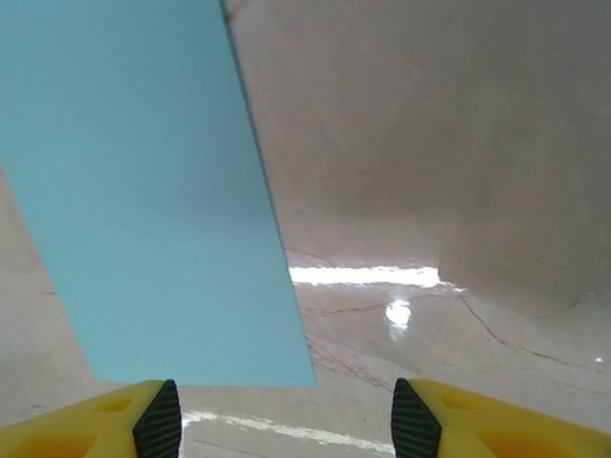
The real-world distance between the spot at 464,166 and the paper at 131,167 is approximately 9.7 cm.
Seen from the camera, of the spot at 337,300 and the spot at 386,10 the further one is the spot at 337,300.
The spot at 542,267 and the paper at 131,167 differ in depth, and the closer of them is the spot at 542,267.
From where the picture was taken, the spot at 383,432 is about 14.1 cm away.
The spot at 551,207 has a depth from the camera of 10.1 cm.
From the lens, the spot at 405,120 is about 10.6 cm away.
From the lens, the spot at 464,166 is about 10.5 cm away.
